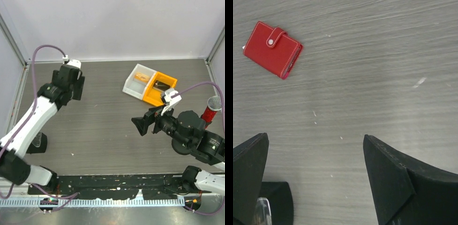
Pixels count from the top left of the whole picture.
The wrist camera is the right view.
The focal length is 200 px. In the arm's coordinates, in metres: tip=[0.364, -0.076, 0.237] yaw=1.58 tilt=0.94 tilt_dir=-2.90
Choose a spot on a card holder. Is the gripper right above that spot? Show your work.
Card holder: pixel (272, 49)
Going straight down, the gripper lands at: (352, 127)
Error right in the picture ≈ -0.149 m
Error up in the picture ≈ 0.148 m
Picture right, in the arm's axes = (cos(yaw), sin(yaw)) = (cos(1.58), sin(1.58)) = (-0.009, 1.000)
Picture up, in the arm's axes = (-sin(yaw), cos(yaw)) = (-1.000, -0.009)
Move = error right * picture right + error up * picture up = -0.149 * (-0.009, 1.000) + 0.148 * (-1.000, -0.009) = (-0.147, -0.150) m
New position = tip + move = (0.364, -0.076) + (-0.147, -0.150) = (0.217, -0.226) m
Length of the move = sqrt((-0.147)^2 + (-0.150)^2) = 0.210 m
Lined up (within 0.02 m)? 0.210 >= 0.02, so no
